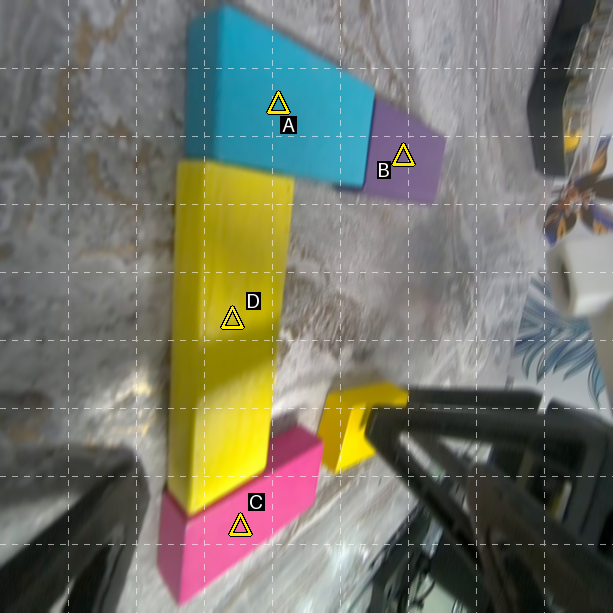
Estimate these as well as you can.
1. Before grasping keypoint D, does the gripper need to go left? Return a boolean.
true
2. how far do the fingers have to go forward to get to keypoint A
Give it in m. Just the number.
0.033
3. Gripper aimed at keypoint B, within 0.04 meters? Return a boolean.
false
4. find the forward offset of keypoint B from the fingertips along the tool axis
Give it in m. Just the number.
0.078
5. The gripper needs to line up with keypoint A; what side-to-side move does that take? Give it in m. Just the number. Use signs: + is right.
-0.007
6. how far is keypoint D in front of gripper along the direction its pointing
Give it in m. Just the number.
0.016
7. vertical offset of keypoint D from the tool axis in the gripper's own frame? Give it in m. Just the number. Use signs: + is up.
+0.041
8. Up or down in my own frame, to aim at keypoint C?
down
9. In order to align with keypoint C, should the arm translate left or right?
left
